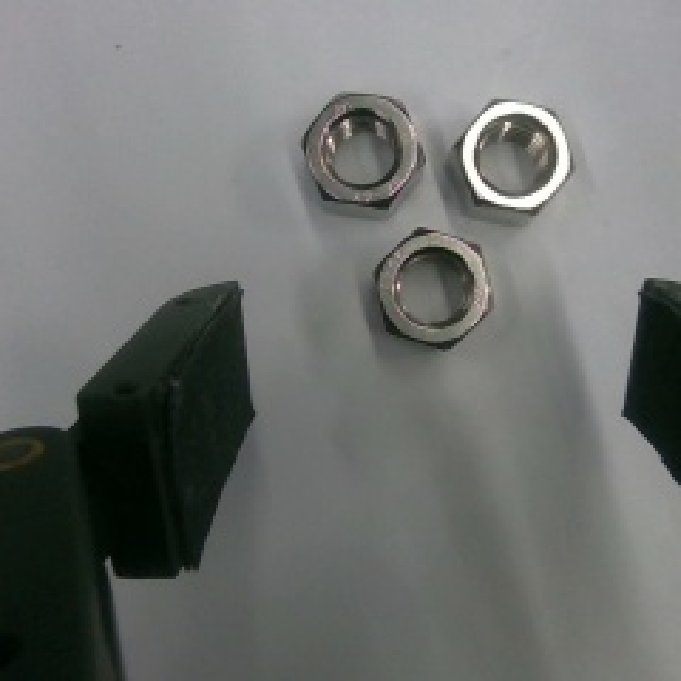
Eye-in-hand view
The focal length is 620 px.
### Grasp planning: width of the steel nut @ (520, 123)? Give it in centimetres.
2.3 cm

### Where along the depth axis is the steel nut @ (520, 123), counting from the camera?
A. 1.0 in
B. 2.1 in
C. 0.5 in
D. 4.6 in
D. 4.6 in

